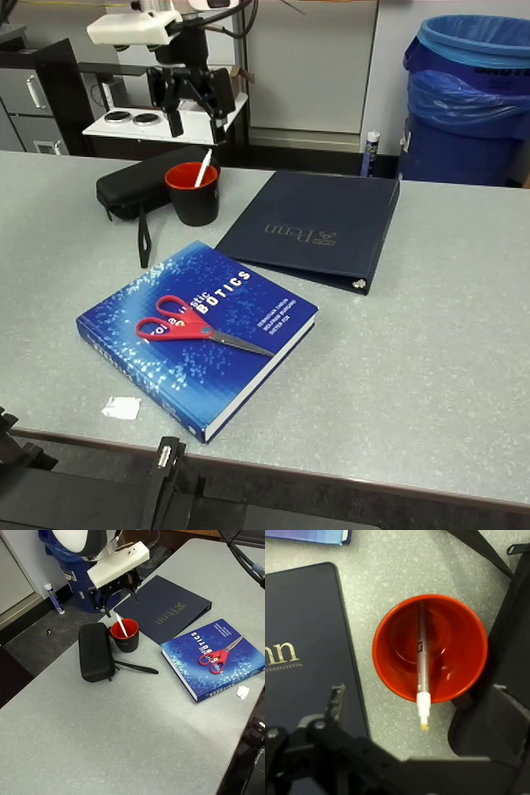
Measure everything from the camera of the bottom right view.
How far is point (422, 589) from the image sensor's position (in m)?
0.287

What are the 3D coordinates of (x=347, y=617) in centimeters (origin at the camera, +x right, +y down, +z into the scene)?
(-5.5, -5.0, 29.2)

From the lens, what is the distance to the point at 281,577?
0.894 feet

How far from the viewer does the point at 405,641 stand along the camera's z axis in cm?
28.9

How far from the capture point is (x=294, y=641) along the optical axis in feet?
0.946

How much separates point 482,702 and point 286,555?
0.248m

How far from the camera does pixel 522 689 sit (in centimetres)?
25.3

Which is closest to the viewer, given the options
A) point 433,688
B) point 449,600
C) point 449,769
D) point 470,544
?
point 449,769

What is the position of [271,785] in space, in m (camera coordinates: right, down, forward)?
(-0.039, 0.038, 0.080)

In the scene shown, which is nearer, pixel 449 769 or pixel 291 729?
pixel 449 769

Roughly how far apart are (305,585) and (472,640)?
176mm

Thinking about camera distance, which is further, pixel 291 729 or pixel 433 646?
pixel 291 729

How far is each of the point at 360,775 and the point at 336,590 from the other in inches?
9.15

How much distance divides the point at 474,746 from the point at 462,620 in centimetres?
12.7

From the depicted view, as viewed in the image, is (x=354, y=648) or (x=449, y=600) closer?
(x=449, y=600)

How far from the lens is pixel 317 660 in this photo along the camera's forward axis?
29.6 cm

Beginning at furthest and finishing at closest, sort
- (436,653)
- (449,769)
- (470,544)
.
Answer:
(436,653)
(470,544)
(449,769)

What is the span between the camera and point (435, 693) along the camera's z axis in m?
0.234

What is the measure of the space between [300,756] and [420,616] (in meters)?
0.186

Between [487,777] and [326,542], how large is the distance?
23.0cm

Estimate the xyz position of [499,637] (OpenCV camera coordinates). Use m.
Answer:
(0.090, -0.022, 0.254)

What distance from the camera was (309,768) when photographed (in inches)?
4.41

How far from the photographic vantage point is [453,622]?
269mm
